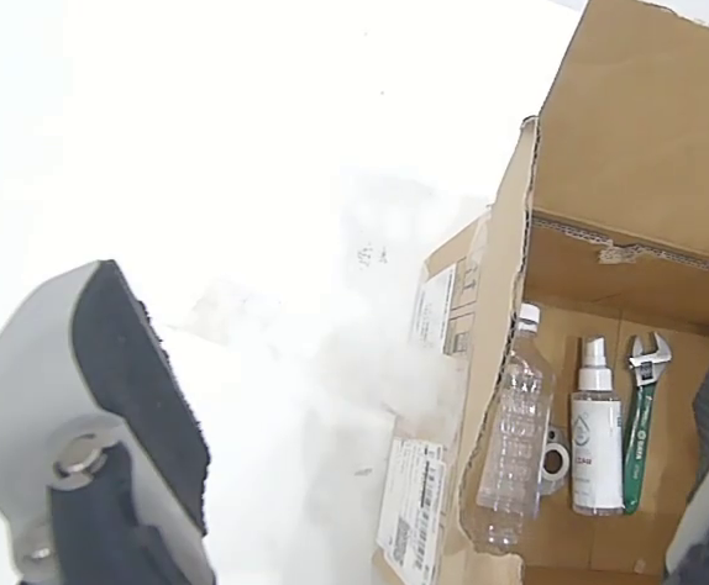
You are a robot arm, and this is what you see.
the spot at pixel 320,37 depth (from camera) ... 19 inches
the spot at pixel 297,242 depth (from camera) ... 18 inches
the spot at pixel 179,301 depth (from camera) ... 18 inches
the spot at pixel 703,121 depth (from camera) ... 11 inches
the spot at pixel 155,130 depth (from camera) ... 18 inches
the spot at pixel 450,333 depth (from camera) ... 13 inches
